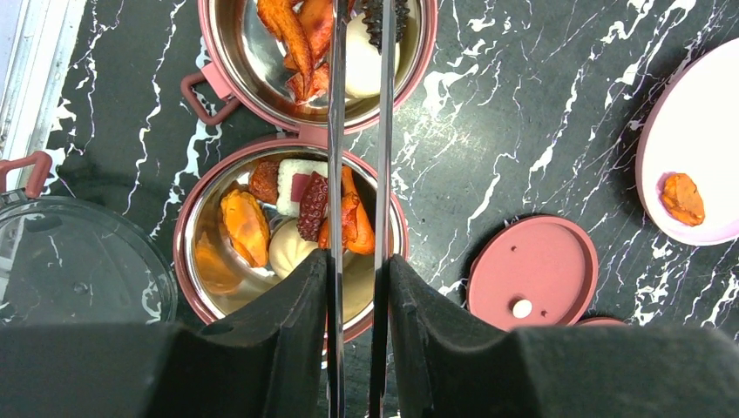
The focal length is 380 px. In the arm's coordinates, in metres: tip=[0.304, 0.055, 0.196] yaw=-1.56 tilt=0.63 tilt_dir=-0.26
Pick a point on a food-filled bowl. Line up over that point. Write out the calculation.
Food-filled bowl: pixel (211, 252)
Going straight down, the gripper lands at: (326, 194)
Gap right in the image ≈ -0.088 m
Gap up in the image ≈ -0.052 m
Image right, in the arm's axes = (cos(yaw), sin(yaw)) = (cos(-1.56), sin(-1.56)) = (0.011, -1.000)
Image up, in the arm's axes = (-sin(yaw), cos(yaw)) = (1.000, 0.011)
Move = gap right · image right + gap up · image up = -0.088 · (0.011, -1.000) + (-0.052) · (1.000, 0.011) = (-0.053, 0.087) m
Target = tip + move = (0.304, 0.055) + (-0.053, 0.087) = (0.251, 0.142) m
Length of the move = √((-0.053)² + 0.087²) = 0.102 m
Lined up before the move (within 0.02 m)? 0.102 ≥ 0.02, so no
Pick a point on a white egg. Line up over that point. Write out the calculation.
White egg: pixel (362, 54)
Going straight down, the gripper lands at: (326, 194)
Gap right in the image ≈ 0.029 m
Gap up in the image ≈ 0.093 m
Image right, in the arm's axes = (cos(yaw), sin(yaw)) = (cos(-1.56), sin(-1.56)) = (0.011, -1.000)
Image up, in the arm's axes = (-sin(yaw), cos(yaw)) = (1.000, 0.011)
Move = gap right · image right + gap up · image up = 0.029 · (0.011, -1.000) + 0.093 · (1.000, 0.011) = (0.093, -0.028) m
Target = tip + move = (0.304, 0.055) + (0.093, -0.028) = (0.397, 0.027) m
Length of the move = √(0.093² + (-0.028)²) = 0.097 m
Lined up before the move (within 0.02 m)? 0.097 ≥ 0.02, so no
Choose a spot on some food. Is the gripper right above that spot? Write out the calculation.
Food: pixel (681, 198)
Going straight down, the gripper lands at: (326, 194)
Gap right in the image ≈ 0.355 m
Gap up in the image ≈ -0.028 m
Image right, in the arm's axes = (cos(yaw), sin(yaw)) = (cos(-1.56), sin(-1.56)) = (0.011, -1.000)
Image up, in the arm's axes = (-sin(yaw), cos(yaw)) = (1.000, 0.011)
Move = gap right · image right + gap up · image up = 0.355 · (0.011, -1.000) + (-0.028) · (1.000, 0.011) = (-0.024, -0.355) m
Target = tip + move = (0.304, 0.055) + (-0.024, -0.355) = (0.280, -0.300) m
Length of the move = √((-0.024)² + (-0.355)²) = 0.356 m
Lined up (within 0.02 m)? 0.356 ≥ 0.02, so no
